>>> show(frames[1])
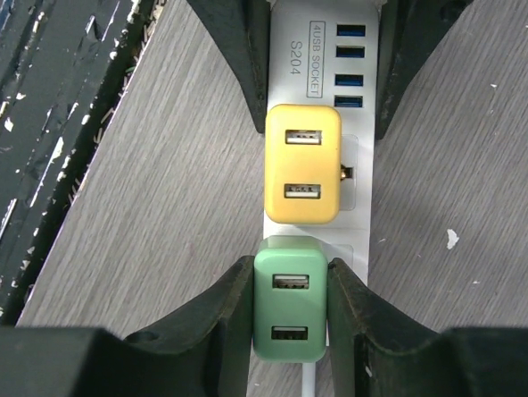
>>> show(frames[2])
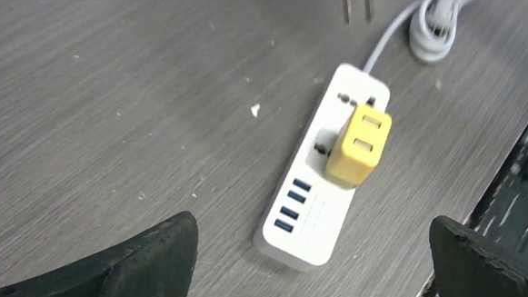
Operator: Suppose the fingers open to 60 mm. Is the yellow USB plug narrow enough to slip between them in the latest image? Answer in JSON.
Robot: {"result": true}
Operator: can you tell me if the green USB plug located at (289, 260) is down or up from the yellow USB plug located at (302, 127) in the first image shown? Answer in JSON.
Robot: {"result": "down"}
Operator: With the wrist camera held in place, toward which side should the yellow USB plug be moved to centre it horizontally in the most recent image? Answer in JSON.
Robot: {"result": "left"}
